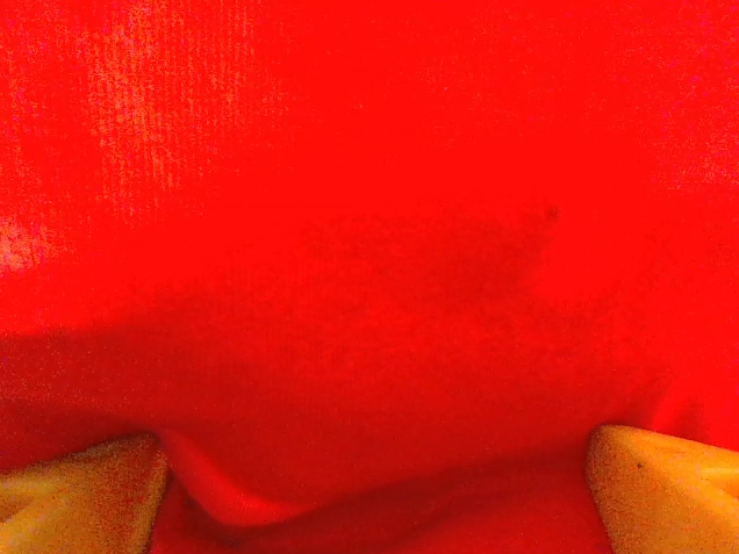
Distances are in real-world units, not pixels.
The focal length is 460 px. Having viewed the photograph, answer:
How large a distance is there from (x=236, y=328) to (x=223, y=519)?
0.139ft

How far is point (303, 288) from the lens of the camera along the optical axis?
0.076 meters

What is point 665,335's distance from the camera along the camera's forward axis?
0.285ft

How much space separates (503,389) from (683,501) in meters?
0.031

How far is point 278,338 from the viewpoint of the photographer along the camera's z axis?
7.7 centimetres

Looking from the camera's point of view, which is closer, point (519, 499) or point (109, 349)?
point (109, 349)

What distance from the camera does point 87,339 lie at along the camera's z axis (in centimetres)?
7.0

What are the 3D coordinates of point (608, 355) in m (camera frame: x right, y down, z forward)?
(0.045, 0.015, 0.085)

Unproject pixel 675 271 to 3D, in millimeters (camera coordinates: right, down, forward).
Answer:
(58, -1, 85)

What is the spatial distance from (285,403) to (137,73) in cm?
5.8

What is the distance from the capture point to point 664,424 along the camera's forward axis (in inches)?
3.59

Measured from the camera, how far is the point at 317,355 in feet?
0.259

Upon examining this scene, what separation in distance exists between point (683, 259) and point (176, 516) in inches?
4.39

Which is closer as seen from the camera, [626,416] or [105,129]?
[105,129]

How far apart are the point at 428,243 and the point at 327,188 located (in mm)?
19

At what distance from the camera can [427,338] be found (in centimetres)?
8.1

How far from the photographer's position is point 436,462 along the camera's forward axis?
0.092 metres

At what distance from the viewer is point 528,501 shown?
0.096m

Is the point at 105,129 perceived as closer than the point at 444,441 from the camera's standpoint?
Yes

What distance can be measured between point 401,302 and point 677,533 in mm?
56

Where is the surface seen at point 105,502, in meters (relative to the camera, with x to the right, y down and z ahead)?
(-0.043, 0.037, 0.074)
